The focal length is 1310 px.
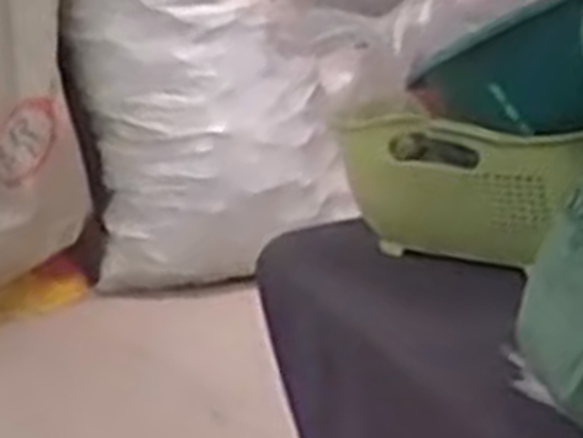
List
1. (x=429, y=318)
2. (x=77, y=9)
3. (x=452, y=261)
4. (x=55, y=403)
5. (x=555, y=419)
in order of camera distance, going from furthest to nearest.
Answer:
(x=77, y=9) > (x=55, y=403) > (x=452, y=261) > (x=429, y=318) > (x=555, y=419)

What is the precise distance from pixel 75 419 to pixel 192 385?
179 millimetres

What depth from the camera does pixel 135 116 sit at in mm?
2411

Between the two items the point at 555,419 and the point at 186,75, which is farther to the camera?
the point at 186,75

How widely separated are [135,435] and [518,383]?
122.1 centimetres

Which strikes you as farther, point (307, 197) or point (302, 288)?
point (307, 197)

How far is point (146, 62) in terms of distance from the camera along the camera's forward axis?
2.371 m

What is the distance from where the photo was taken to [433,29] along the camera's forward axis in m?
0.994

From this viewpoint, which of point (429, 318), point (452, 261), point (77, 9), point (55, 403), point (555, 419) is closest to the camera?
point (555, 419)

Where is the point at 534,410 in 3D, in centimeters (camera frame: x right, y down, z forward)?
(12.4, 9.8, 67.8)

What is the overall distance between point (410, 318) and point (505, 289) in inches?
3.27

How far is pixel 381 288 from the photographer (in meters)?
0.894

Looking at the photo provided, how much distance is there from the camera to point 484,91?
85.8cm

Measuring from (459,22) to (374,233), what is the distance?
191 millimetres

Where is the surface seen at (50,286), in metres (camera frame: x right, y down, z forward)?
(-0.448, 0.125, 2.410)

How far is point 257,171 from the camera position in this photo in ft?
7.948

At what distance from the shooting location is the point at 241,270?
7.902 feet

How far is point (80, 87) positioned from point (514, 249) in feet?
5.323

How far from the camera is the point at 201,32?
2.404 meters

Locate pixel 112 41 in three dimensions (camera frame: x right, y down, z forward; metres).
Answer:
(-0.325, -0.322, 2.358)

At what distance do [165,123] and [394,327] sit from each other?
64.53 inches

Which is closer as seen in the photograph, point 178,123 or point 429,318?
point 429,318

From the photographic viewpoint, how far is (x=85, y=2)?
7.694 ft
